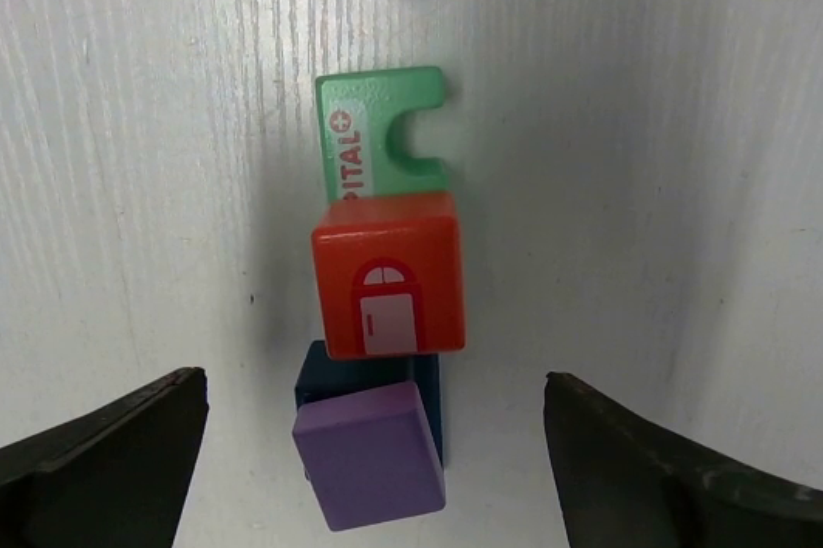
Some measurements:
Prompt: Out of the cube @ (324,376) and the green block @ (365,106), which is closer to where the gripper's fingertips are?
A) the cube
B) the green block
Response: A

Prompt: Considering only straight-line distance, is the red-orange block @ (385,253) more than 0.02 metres from the gripper's fingertips?
A) Yes
B) No
Response: A

Prompt: Is the straight-line separation between the purple block @ (365,446) and the gripper's fingertips at most 0.027 metres?
A) Yes
B) No
Response: A

